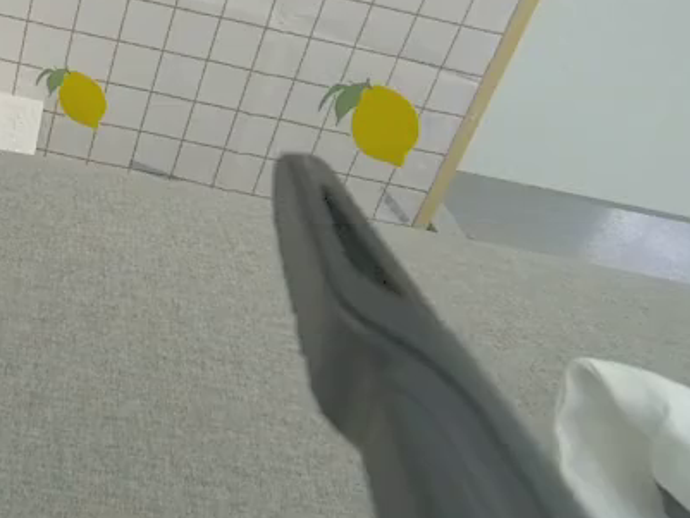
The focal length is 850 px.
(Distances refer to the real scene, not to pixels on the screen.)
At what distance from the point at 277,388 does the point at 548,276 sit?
205 mm

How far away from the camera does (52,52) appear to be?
0.847 m

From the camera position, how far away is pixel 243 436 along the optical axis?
0.970ft

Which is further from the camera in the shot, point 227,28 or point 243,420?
point 227,28

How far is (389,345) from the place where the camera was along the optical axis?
0.105m

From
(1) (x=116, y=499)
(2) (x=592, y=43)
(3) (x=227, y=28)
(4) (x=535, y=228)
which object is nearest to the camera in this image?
(1) (x=116, y=499)

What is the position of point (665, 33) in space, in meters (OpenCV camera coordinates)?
(0.398, -0.295, 1.219)

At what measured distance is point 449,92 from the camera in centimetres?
98.4

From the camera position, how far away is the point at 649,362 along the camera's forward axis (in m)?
0.437

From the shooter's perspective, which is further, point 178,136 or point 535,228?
point 535,228

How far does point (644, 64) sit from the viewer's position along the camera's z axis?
124.0cm

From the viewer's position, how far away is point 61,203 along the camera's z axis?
1.233ft

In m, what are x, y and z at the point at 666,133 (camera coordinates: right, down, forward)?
(0.422, -0.179, 1.314)

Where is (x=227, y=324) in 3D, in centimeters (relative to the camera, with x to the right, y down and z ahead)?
(-4.5, 2.6, 34.2)

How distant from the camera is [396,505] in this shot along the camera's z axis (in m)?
0.096

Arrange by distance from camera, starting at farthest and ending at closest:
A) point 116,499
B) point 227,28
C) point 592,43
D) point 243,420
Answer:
point 592,43, point 227,28, point 243,420, point 116,499

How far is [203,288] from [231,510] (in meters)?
0.109

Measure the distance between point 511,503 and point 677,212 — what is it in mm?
1392

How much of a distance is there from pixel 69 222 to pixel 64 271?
0.037 meters

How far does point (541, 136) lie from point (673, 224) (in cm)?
27.4

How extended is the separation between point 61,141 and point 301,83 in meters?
0.274

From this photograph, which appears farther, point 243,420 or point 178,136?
point 178,136

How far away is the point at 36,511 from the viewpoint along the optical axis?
0.240 meters
